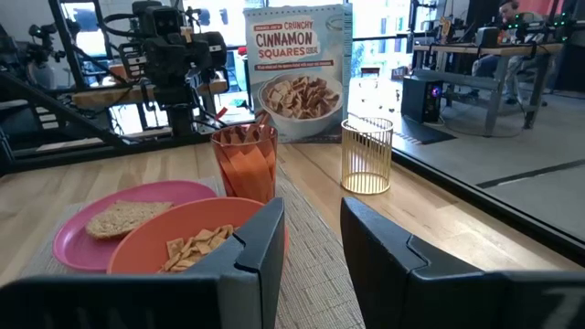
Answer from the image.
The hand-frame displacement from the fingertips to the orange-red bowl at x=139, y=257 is 15.3 centimeters left, 12.2 centimeters down and 13.2 centimeters forward.
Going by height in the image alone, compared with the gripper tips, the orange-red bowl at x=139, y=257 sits lower.
